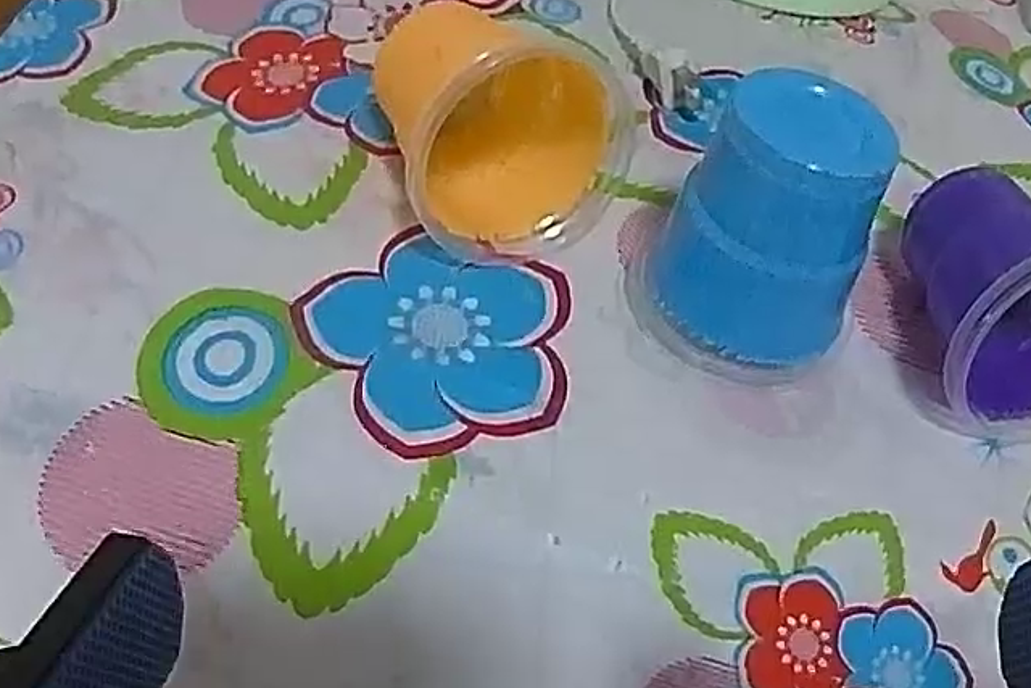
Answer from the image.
Operator: Does the blue cup at pixel (754,265) stretch wider than 30 millimeters?
Robot: Yes
Operator: How far from the camera would you say the orange cup at pixel (513,128) is in millimeters? A rough figure will do.
Robot: 369 millimeters
Operator: In this picture, how far from the camera is the blue cup at pixel (754,265) in millimeters? A rough figure will do.
Robot: 286 millimeters
Operator: What's the end-to-end length of the blue cup at pixel (754,265) in millimeters? A rough figure will do.
Robot: 93 millimeters
